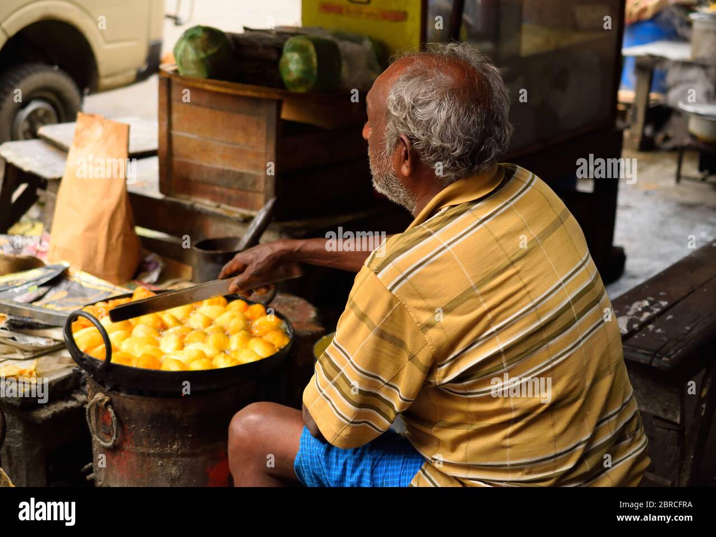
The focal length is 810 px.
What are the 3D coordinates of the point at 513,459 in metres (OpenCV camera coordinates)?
(0.40, 0.49, 2.09)

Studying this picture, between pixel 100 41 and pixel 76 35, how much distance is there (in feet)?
0.78

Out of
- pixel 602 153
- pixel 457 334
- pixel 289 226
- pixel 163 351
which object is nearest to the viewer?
pixel 457 334

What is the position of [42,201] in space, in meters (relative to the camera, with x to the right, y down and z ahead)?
(-2.61, -0.55, 6.68)

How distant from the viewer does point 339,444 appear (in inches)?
84.0

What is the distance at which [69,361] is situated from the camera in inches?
138

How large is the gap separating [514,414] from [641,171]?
314 inches

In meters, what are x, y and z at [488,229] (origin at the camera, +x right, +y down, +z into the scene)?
(0.33, -0.10, 2.06)

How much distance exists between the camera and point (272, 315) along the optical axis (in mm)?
3446

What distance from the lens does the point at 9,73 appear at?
6.55 metres

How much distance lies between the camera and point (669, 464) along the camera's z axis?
3489mm

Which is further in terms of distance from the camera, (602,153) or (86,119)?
(602,153)

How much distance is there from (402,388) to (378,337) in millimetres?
150

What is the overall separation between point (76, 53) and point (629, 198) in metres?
5.65

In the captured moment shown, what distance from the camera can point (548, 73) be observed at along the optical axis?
18.7 feet

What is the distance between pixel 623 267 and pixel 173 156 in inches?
151

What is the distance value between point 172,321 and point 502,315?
6.12ft

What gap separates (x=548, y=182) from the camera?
5.96 m

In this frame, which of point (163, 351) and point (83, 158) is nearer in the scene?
point (163, 351)

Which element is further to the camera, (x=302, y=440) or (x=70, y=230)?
(x=70, y=230)

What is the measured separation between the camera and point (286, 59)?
428cm

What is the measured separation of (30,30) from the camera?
6.79 m

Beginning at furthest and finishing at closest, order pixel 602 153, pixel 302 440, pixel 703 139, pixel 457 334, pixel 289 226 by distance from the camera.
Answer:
pixel 703 139 > pixel 602 153 > pixel 289 226 > pixel 302 440 > pixel 457 334
